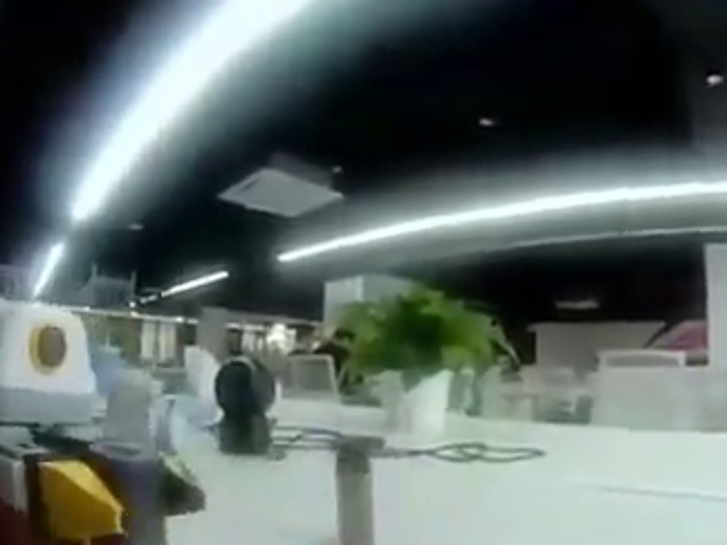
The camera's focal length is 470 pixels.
The spot at (429, 400) has a depth from the camera of 3.1 feet.
The spot at (155, 72) has a depth from the camera of 8.8 feet.
The spot at (615, 315) has a depth from the camera of 14.1 feet.
The spot at (234, 124) has a depth from the camera of 11.0 feet.
The spot at (191, 366) has a depth from the camera of 3.0 feet.
The spot at (499, 146) has a depth from the camera of 11.0 feet.
The distance from the camera to the spot at (268, 180) is 13.1 feet.
